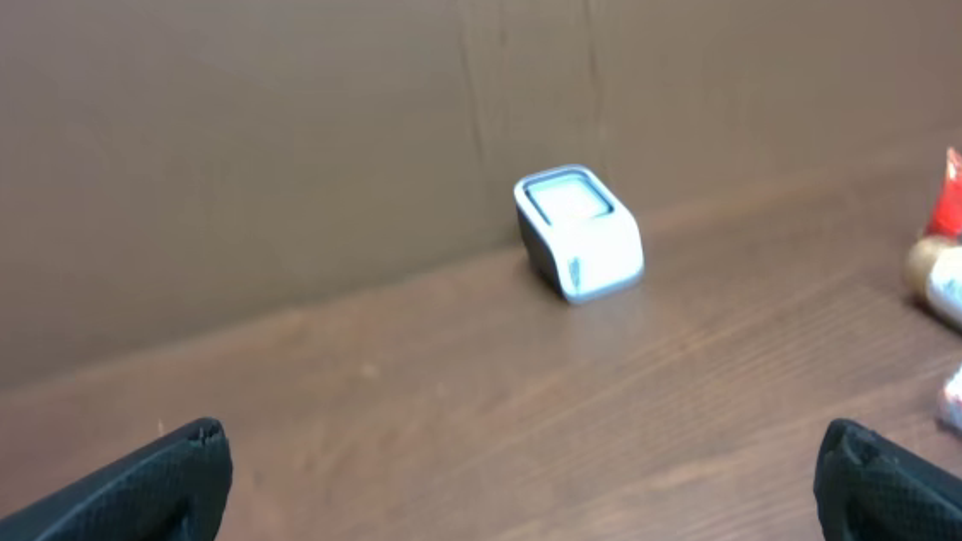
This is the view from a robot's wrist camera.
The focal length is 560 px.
- the white barcode scanner at pixel (578, 227) lateral side relative to the gripper: right
- forward reach from the gripper tips to the white barcode scanner at pixel (578, 227) (millimetres): 409
